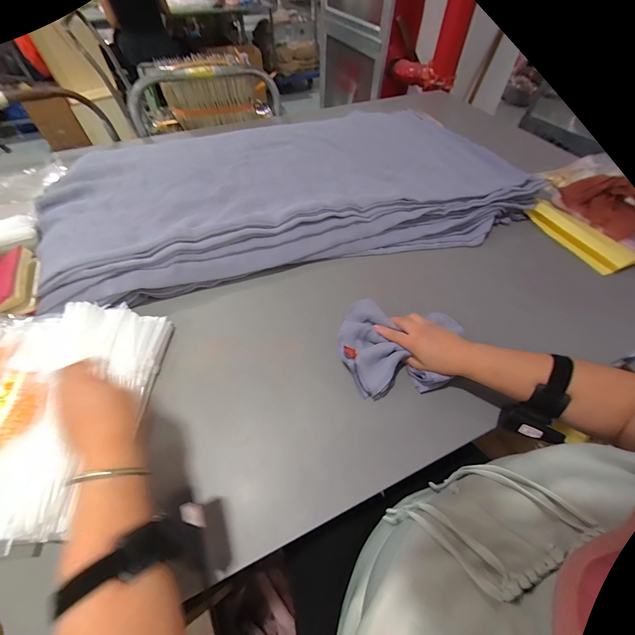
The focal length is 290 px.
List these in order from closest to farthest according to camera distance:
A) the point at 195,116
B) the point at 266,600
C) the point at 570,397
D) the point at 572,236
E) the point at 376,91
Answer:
the point at 570,397, the point at 572,236, the point at 266,600, the point at 195,116, the point at 376,91

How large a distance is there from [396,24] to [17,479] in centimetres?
195.6

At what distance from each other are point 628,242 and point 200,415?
93.9cm

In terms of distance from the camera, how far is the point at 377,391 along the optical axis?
17.25 inches

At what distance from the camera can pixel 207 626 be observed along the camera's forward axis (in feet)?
1.891

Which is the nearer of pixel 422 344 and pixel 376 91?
pixel 422 344

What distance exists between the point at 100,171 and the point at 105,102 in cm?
115.8

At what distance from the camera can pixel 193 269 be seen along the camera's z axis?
548 millimetres

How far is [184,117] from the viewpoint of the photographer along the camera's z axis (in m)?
1.028

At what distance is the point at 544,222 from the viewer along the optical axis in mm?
704

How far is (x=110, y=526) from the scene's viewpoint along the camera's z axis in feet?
0.808

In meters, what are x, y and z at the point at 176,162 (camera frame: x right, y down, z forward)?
(-0.351, -0.385, 0.720)

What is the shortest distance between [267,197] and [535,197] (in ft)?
2.102

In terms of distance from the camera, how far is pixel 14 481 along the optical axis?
35.6 centimetres

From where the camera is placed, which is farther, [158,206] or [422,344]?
[158,206]

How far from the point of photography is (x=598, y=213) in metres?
0.673

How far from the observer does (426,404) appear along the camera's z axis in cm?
45.1

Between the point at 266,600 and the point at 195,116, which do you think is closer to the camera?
the point at 266,600

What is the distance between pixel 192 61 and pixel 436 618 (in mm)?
1484

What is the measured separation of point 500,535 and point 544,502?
0.044m

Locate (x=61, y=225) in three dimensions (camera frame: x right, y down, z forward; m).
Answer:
(-0.523, -0.187, 0.591)

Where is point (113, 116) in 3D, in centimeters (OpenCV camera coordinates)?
(-104.7, -103.0, 148.5)

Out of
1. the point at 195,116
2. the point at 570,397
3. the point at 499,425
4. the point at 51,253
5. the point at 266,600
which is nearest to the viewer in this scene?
the point at 570,397
